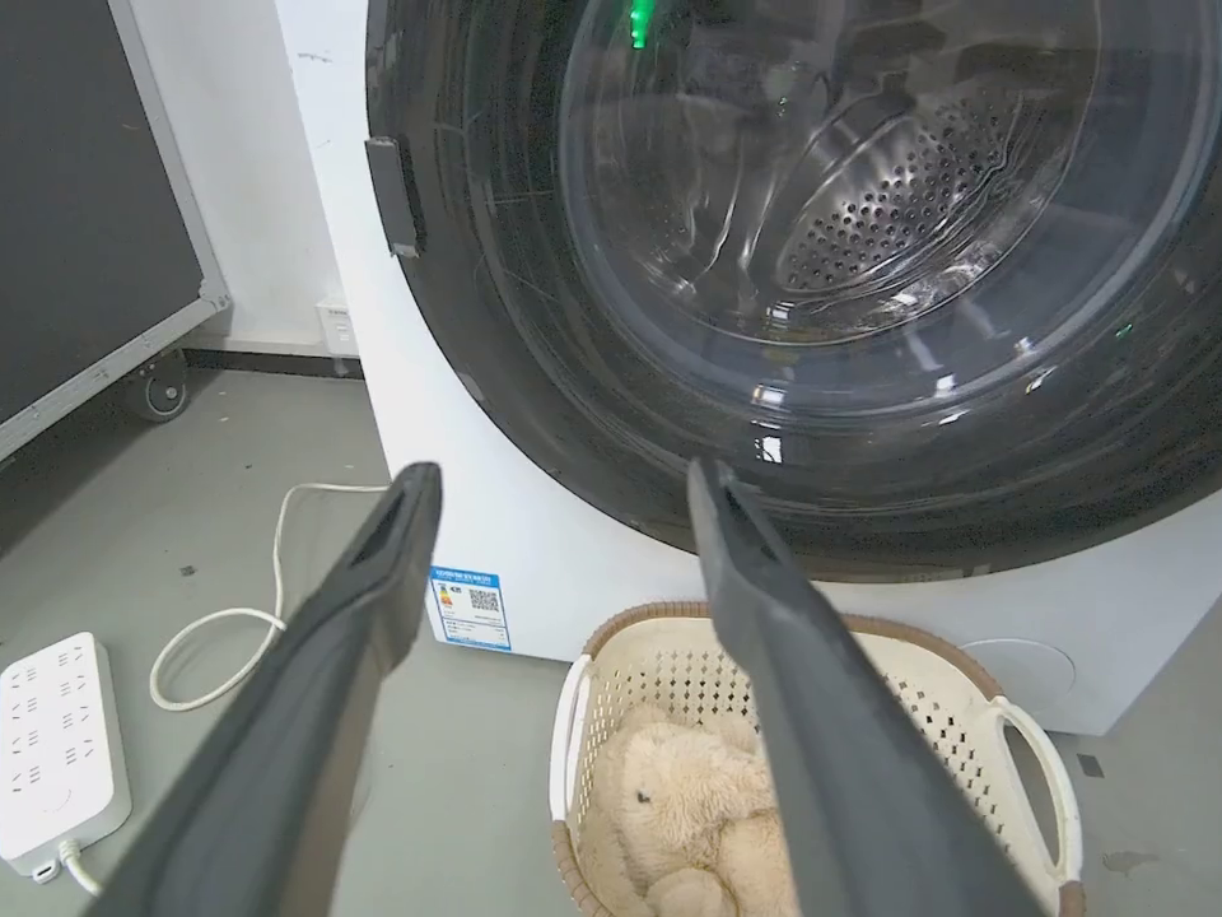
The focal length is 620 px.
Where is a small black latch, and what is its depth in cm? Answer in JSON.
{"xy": [386, 154], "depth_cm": 31.9}
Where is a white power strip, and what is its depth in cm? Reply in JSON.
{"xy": [63, 781], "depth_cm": 52.5}
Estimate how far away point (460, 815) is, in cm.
51.5
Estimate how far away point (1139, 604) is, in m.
0.422
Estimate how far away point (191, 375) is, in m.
1.218
